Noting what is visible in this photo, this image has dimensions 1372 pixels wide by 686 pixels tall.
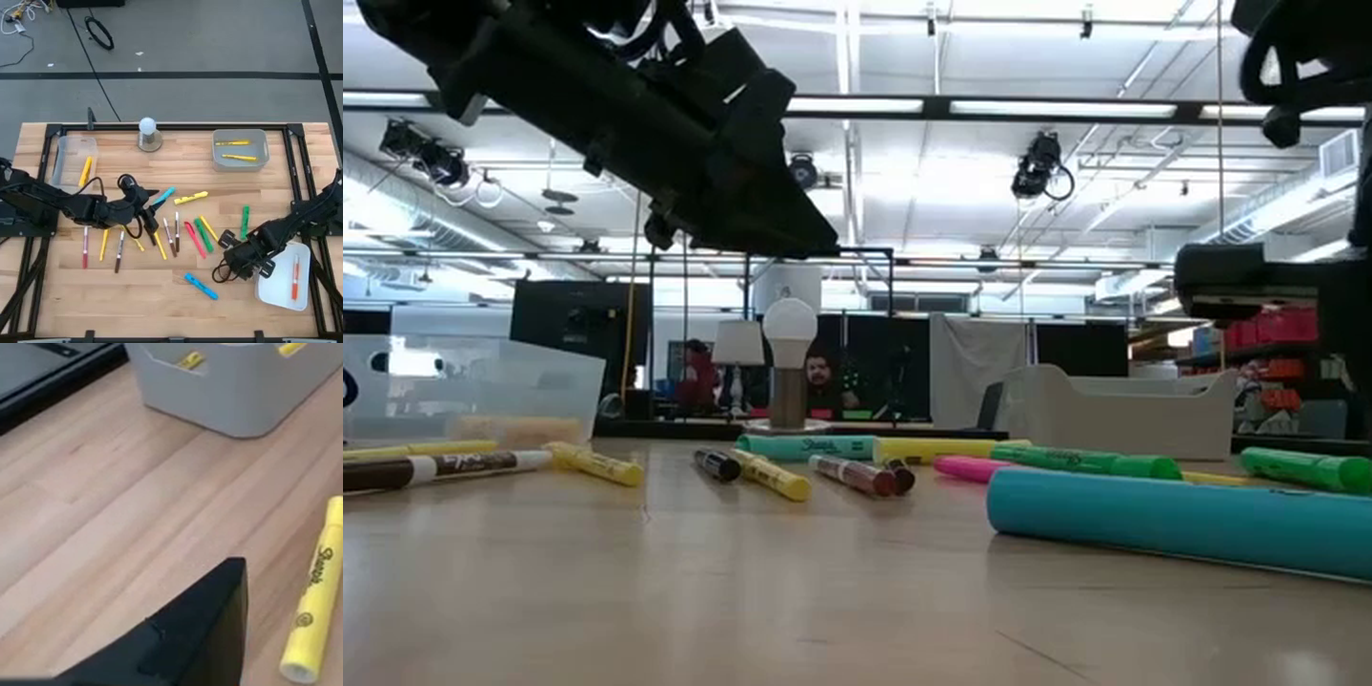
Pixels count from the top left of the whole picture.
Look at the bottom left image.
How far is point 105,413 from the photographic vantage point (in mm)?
435

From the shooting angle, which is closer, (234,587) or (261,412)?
(234,587)

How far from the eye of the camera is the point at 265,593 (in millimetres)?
278

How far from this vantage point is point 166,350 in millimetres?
369

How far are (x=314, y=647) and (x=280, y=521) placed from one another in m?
0.102

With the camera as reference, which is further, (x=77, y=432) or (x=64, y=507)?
(x=77, y=432)

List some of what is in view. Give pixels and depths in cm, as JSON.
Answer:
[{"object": "yellow marker", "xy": [319, 585], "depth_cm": 25.5}]

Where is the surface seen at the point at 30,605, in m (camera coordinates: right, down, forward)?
(-0.074, 0.049, 0.300)

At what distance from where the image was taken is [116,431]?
41.4 cm

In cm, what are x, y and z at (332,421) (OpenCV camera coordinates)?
(12.7, -7.4, 38.4)

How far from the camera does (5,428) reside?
43.1 centimetres

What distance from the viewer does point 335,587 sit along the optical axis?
25.8 centimetres

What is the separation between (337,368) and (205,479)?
18.6 centimetres

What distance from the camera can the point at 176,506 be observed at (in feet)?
1.119

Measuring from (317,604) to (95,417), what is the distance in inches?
10.24

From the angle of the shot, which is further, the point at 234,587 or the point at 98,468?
the point at 98,468

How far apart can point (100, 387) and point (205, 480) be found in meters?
0.166

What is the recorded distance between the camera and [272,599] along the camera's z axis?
274 millimetres
